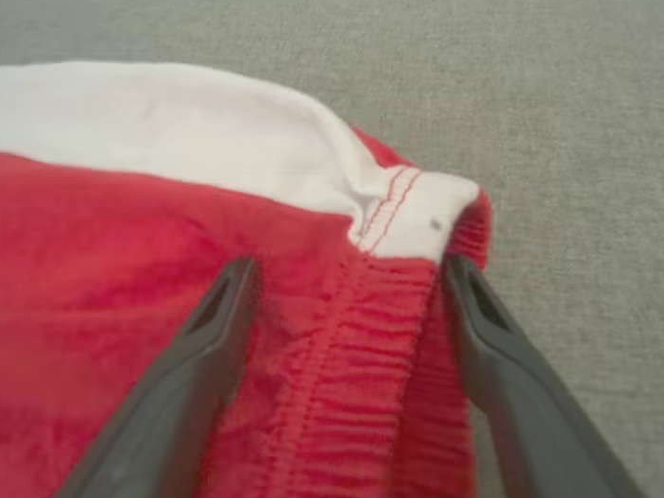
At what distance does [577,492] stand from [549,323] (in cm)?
6.0

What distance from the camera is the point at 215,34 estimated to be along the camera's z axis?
0.667 ft

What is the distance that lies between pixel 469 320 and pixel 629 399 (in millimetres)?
45

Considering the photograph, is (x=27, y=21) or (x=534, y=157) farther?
(x=27, y=21)

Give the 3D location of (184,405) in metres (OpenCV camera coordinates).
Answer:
(-0.023, 0.024, 0.073)

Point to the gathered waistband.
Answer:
(344, 374)

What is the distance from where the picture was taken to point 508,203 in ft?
0.44

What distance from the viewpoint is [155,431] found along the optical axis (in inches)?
2.71

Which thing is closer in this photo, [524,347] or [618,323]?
[524,347]

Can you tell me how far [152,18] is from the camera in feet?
0.71

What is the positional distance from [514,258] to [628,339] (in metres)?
0.03

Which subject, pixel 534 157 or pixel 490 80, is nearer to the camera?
pixel 534 157

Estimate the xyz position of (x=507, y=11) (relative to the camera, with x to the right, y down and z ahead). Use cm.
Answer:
(7.7, -10.5, 20.1)

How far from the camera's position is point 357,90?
0.562 ft

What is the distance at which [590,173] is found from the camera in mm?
136

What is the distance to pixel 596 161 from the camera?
0.14m

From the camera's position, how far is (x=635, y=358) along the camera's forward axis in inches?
4.04

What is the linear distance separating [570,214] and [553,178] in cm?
1.5
